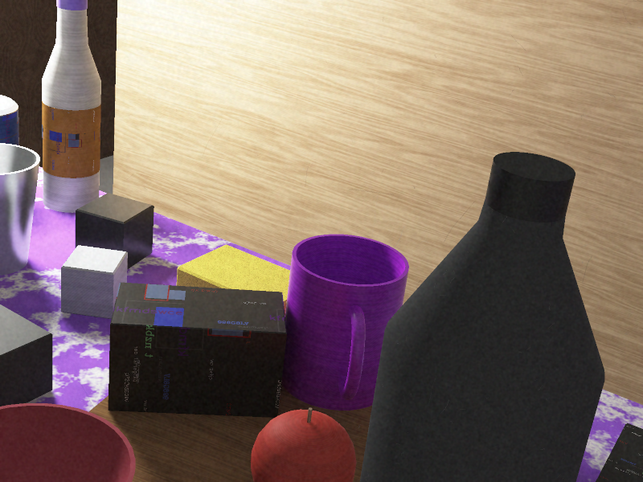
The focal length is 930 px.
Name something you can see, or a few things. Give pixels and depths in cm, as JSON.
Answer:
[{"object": "cube", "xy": [116, 226], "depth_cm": 87.5}, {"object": "bottle", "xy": [71, 114], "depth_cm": 96.1}, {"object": "block", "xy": [92, 281], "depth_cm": 79.9}, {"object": "box", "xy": [196, 350], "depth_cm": 67.8}]

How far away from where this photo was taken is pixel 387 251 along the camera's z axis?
2.471 feet

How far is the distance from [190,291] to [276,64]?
1.671ft

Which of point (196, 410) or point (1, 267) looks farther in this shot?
point (1, 267)

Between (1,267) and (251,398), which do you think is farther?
(1,267)

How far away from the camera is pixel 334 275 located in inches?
30.59

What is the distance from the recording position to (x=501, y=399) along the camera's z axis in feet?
1.09

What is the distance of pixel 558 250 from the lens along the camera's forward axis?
13.48 inches

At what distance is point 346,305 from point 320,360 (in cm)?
5.3

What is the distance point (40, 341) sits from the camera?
680mm

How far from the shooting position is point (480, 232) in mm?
347

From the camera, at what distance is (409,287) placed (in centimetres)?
114.6

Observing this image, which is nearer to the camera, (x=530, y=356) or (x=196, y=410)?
(x=530, y=356)

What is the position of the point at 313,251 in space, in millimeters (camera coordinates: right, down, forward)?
(-7, 8, 756)

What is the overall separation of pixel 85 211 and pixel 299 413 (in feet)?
1.22

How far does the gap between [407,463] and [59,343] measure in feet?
1.57

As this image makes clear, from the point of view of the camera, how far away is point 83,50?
0.95 meters

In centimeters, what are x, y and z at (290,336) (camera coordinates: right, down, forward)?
(-2.4, 7.4, 72.8)
